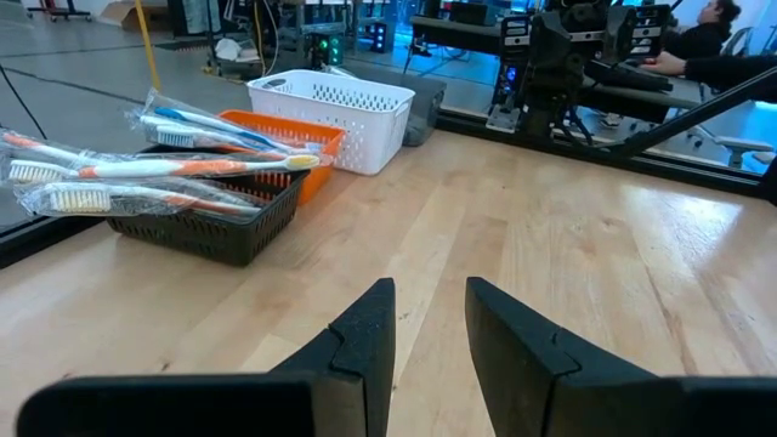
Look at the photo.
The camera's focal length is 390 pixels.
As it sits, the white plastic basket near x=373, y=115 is 3 in tall.
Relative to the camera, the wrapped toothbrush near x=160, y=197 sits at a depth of 11 in.
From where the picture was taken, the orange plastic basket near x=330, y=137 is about 19 in away.
